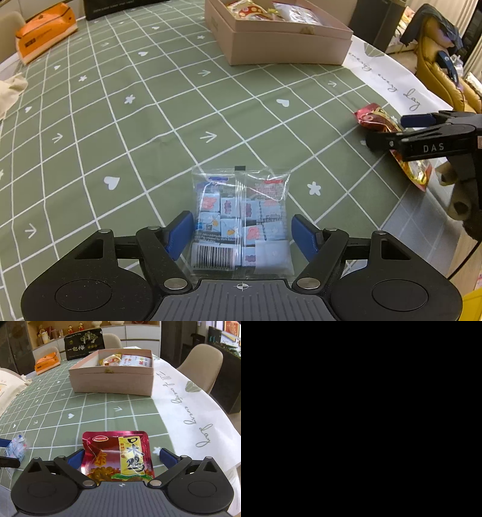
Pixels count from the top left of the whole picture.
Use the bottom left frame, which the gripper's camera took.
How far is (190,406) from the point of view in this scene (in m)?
0.198

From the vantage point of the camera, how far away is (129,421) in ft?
0.624

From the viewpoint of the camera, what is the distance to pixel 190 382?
0.230m

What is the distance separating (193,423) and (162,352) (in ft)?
11.478

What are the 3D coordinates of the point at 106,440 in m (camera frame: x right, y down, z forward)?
(-0.017, 0.025, 0.128)

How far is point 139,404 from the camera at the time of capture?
220 millimetres

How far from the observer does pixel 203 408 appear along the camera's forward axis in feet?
0.576

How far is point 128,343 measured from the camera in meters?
1.117

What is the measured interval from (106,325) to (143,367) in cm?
144.7

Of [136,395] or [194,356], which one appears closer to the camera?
[136,395]

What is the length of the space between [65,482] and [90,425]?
0.145m

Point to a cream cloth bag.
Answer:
(6, 388)

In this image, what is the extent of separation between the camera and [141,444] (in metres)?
0.125

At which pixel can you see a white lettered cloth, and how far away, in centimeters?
(189, 411), 19.3 centimeters

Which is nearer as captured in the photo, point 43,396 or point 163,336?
point 43,396

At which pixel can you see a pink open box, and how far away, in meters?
(111, 384), 0.238 meters

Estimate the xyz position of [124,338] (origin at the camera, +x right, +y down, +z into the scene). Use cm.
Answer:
(4.9, -93.4, 108.0)

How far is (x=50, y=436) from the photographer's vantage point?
18.2 cm

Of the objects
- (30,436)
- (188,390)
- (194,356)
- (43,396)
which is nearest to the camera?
(30,436)

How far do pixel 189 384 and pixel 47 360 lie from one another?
66.2 cm

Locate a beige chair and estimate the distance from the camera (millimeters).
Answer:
(202, 363), 632 millimeters
